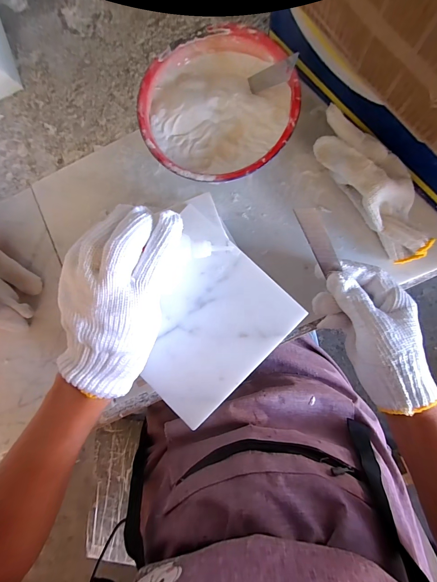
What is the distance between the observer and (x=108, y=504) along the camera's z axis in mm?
495

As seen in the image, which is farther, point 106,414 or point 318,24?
point 106,414

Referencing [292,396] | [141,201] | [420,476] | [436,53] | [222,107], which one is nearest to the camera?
[436,53]

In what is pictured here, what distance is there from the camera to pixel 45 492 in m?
0.230

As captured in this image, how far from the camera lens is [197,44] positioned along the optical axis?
305 millimetres

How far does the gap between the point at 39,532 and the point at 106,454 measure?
0.285 m

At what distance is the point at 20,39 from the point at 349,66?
1.467 feet

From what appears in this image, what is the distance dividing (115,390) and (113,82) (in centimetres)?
39.1

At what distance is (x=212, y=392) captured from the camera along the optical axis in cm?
25.8

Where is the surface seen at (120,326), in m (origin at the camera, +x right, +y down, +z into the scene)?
(-0.070, 0.026, 0.198)

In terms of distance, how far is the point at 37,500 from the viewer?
0.750ft

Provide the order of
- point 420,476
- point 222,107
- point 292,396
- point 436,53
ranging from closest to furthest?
point 436,53
point 420,476
point 222,107
point 292,396

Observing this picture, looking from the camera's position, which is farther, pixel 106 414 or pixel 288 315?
pixel 106 414

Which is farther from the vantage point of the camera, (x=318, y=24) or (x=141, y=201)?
(x=141, y=201)

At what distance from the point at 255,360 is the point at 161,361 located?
8.8 centimetres

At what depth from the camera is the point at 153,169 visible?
34.6 centimetres

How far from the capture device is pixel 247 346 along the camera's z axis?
0.847 feet

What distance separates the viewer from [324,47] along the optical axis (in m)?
0.270

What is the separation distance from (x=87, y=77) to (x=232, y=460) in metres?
0.514

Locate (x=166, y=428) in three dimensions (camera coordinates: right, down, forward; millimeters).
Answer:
(-65, 172, 348)

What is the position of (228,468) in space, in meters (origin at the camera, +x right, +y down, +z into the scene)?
(0.010, 0.187, 0.292)

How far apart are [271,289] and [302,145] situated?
0.621 ft

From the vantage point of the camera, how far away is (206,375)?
0.850 ft
